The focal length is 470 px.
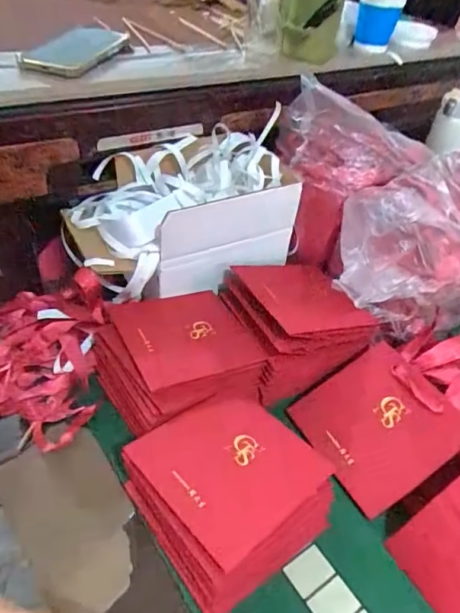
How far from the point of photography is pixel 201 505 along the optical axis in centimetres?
39.2

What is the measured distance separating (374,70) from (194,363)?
56.7 cm

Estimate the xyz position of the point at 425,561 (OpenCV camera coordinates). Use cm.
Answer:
(17.3, 22.5, 41.4)

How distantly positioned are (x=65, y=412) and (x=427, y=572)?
38.1cm

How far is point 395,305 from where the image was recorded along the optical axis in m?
0.585

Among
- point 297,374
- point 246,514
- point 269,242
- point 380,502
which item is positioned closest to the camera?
point 246,514

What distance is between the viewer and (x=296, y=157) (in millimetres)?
624

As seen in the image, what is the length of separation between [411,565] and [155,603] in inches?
9.21

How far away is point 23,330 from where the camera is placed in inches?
22.19

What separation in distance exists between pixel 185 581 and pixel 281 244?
396 millimetres

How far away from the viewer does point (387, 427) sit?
0.485 meters

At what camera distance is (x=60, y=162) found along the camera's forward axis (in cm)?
56.1

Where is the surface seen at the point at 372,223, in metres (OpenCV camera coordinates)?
(0.151, -0.088, 0.495)

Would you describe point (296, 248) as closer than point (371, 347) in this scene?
No

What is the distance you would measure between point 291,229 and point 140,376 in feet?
0.897

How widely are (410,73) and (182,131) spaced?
1.373 ft

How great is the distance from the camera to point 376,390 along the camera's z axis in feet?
1.656

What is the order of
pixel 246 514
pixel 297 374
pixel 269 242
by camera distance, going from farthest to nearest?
1. pixel 269 242
2. pixel 297 374
3. pixel 246 514

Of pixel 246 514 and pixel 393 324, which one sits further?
pixel 393 324

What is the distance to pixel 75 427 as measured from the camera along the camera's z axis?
50.1 centimetres

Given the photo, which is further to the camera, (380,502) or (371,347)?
(371,347)

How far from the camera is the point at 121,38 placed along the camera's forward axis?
25.67 inches

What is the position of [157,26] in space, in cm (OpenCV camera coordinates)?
(-15.4, -59.9, 99.4)
